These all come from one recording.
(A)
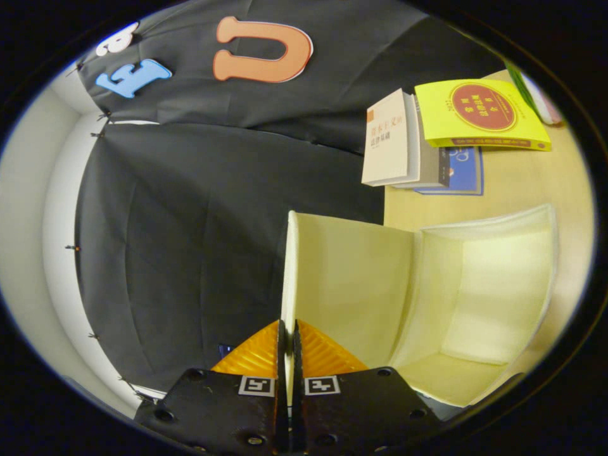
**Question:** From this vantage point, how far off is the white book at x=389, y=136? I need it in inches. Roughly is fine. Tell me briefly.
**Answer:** Roughly 16in.

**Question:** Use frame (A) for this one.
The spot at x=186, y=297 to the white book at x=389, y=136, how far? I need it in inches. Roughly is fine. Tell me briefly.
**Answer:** 39in or so.

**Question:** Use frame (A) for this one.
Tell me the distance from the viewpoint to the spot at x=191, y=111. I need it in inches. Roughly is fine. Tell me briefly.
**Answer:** It's 26in away.

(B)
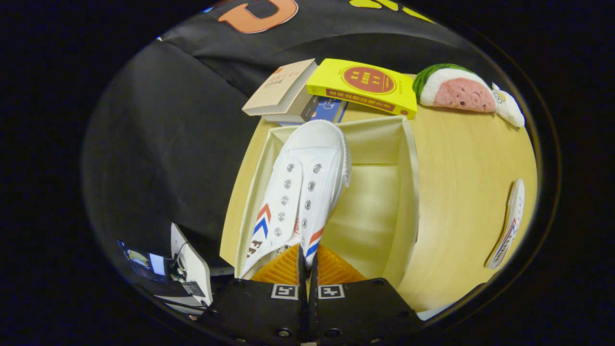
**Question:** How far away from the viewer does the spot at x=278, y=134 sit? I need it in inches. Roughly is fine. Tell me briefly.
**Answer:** Depth: 9in.

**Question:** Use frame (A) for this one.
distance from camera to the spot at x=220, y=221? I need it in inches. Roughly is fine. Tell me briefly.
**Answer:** It's 31in away.

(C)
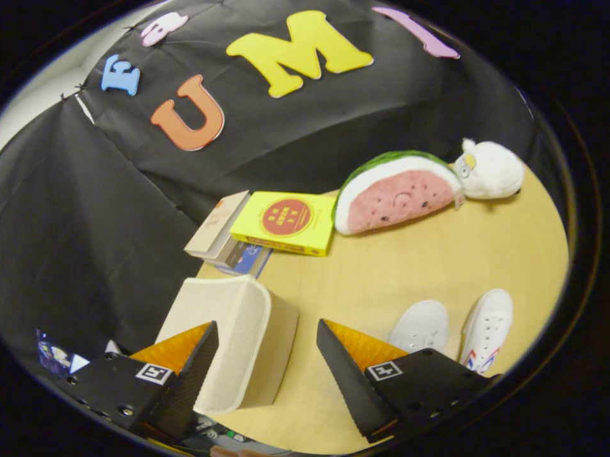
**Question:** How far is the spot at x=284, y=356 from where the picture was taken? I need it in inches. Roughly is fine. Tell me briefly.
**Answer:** The depth is 11in.

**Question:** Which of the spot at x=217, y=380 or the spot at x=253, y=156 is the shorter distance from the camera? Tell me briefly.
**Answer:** Looks like the spot at x=217, y=380.

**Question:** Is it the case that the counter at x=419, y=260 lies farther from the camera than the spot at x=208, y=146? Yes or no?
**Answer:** no

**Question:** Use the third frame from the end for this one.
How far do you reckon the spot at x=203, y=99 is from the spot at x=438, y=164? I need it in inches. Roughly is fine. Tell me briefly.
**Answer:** 33in

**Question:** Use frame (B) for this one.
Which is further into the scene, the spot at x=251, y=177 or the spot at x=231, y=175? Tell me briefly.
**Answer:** The spot at x=231, y=175 is further away.

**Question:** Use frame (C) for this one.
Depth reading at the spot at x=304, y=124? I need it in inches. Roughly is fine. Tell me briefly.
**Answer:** Close to 21in.

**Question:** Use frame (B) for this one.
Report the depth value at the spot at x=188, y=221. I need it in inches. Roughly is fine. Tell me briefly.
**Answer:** Estimated at 25in.

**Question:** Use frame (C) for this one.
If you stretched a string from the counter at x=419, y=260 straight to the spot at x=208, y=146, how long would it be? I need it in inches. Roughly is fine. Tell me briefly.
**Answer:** approx 30in

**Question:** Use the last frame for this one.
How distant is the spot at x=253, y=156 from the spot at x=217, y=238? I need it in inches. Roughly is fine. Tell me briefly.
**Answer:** Best guess: 14in.

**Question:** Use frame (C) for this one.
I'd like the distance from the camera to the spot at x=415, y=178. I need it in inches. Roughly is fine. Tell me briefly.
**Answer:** I'd estimate 13in.

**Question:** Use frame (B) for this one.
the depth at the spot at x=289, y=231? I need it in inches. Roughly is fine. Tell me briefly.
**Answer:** Depth: 5in.

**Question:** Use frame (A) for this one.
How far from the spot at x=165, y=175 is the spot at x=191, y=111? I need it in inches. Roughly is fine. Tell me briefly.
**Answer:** Roughly 14in in a straight line.

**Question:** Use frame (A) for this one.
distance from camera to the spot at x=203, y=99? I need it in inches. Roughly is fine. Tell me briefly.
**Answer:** Its depth is about 23in.

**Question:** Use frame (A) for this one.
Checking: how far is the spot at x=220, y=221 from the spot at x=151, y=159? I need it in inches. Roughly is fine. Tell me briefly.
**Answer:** My estimate is 20in.

